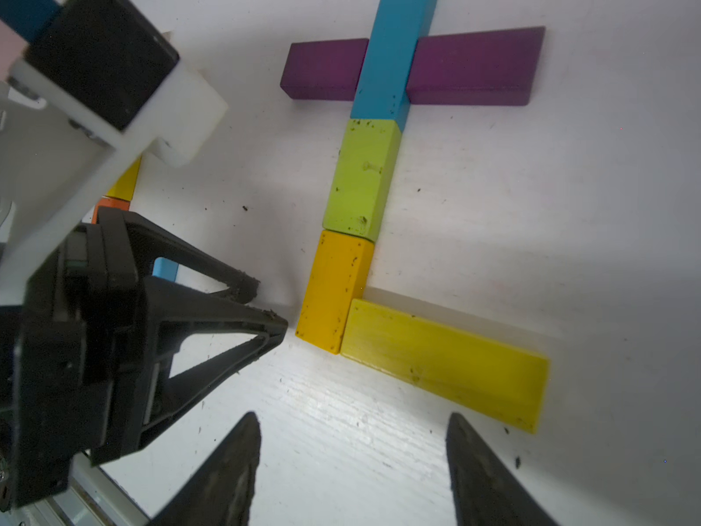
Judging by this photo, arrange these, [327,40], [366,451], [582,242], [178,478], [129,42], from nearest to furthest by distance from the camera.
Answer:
[129,42] < [582,242] < [366,451] < [327,40] < [178,478]

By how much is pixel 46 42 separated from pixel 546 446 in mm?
201

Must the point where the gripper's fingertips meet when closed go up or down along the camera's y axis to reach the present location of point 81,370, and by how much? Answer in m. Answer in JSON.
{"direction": "up", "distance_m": 0.019}

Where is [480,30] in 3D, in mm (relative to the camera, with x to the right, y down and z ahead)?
(71, -118, 161)

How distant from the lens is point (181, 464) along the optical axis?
21.0cm

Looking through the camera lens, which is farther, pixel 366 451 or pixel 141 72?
pixel 366 451

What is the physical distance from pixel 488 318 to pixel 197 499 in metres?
0.13

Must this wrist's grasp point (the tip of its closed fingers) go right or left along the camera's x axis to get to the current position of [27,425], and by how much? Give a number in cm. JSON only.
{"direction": "left", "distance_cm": 9.1}

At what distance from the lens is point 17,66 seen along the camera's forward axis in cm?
6.3

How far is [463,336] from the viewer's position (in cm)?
13.2

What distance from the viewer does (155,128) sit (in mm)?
80

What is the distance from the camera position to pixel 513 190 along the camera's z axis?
0.471 feet

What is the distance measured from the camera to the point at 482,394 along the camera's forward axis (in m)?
0.13

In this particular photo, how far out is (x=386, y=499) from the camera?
150 millimetres

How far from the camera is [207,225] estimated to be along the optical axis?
0.744 ft

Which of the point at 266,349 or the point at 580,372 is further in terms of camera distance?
the point at 266,349

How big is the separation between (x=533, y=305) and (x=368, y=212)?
0.289ft

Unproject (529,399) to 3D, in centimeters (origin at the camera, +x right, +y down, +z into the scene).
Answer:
(7.1, 5.1, 11.9)

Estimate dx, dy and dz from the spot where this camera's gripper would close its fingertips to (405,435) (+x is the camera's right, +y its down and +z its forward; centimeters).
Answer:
(2.9, 3.2, 5.5)

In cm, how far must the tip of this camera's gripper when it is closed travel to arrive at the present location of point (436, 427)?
7.1

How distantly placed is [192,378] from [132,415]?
30 millimetres

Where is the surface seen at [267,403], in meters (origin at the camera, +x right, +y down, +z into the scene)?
(-0.053, 0.083, 0.186)

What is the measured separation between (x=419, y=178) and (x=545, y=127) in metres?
0.06

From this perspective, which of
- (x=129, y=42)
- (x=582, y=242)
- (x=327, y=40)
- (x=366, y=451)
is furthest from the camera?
(x=327, y=40)

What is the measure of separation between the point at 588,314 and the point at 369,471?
0.12 m

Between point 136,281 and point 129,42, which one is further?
point 136,281

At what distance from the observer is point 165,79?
0.08 m
